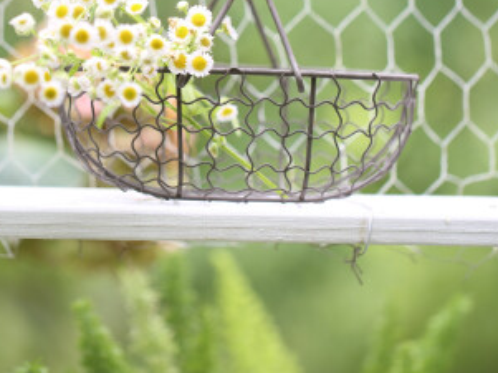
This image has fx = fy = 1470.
In this image, the depth of the basket rim is roughly 0.884 m.
The bouquet of daisies is at a depth of 0.852 m.
